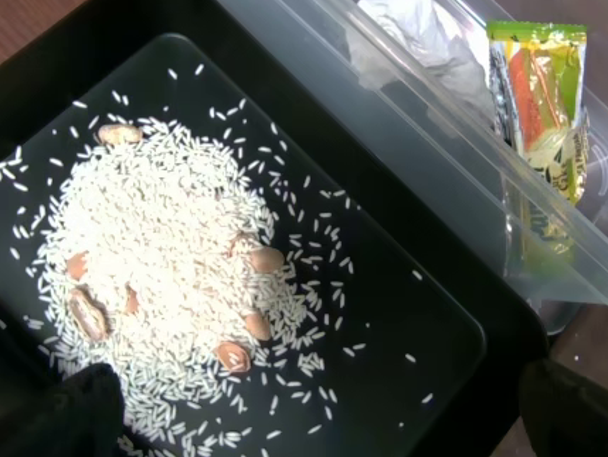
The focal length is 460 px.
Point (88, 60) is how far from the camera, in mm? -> 227 millimetres
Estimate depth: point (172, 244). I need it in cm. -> 23.0 centimetres
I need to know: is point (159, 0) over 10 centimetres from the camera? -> Yes
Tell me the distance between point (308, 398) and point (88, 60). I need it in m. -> 0.199 metres
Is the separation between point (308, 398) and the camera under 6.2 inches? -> No
